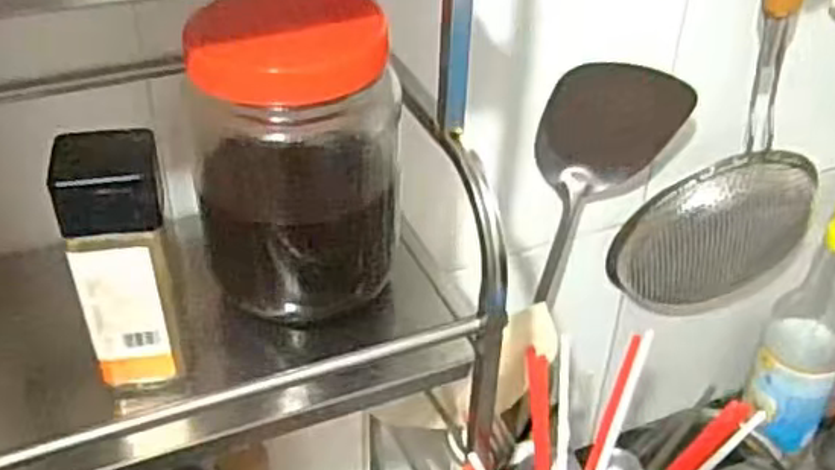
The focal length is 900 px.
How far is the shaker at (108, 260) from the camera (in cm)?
37.0
